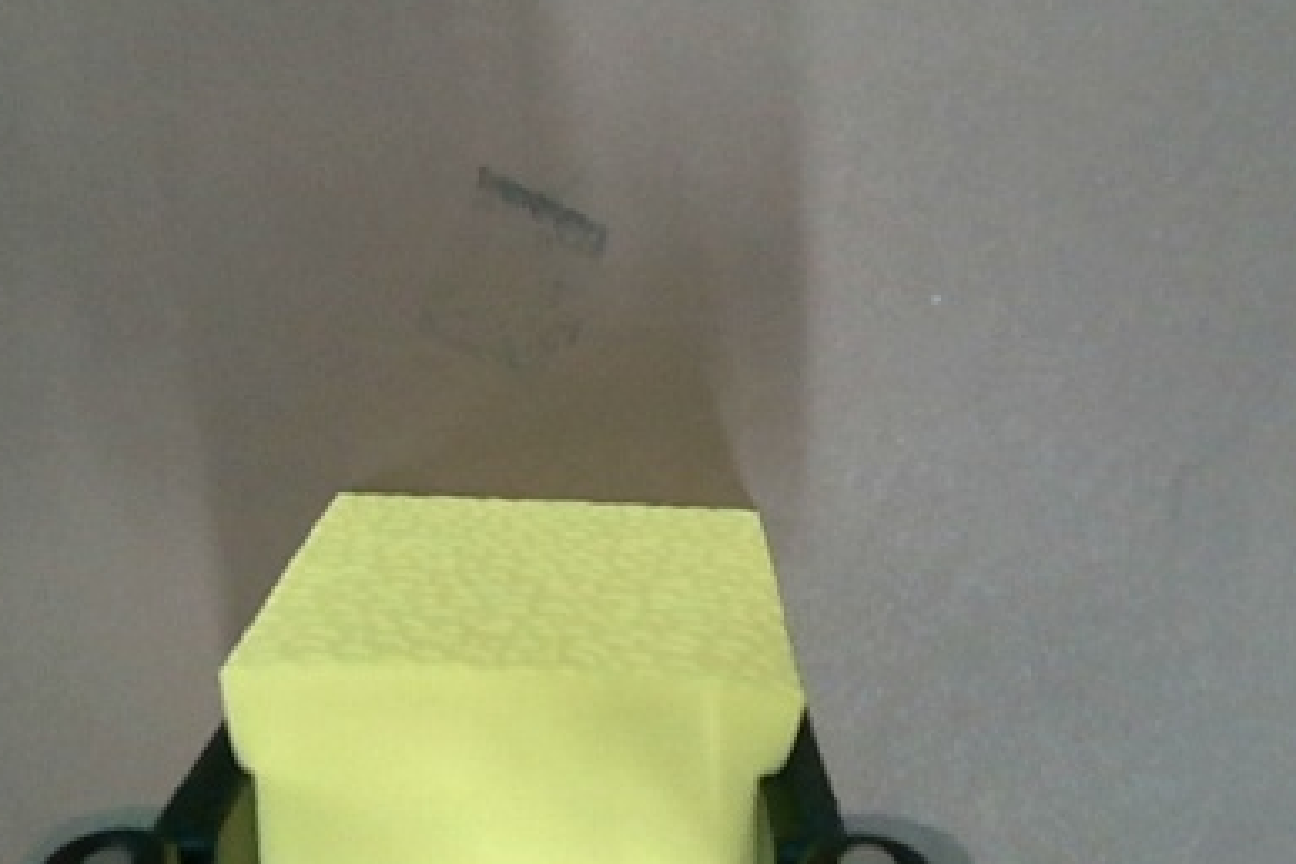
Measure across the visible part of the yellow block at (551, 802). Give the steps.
Physical size ≈ 5.1 cm
Opposite edges: (256, 802), (758, 802)
Apparent size = 758 − 256 = 502 px
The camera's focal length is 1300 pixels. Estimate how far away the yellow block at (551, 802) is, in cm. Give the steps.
Depth = focal length × physical size ÷ apparent size = 1300 × 5.1 ÷ 502 = 13.2 cm
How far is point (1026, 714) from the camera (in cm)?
18.9
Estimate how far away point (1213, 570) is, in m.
0.18
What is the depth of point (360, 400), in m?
0.18
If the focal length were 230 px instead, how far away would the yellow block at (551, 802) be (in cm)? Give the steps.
Depth = focal length × physical size ÷ apparent size = 230 × 5.1 ÷ 502 = 2.3 cm
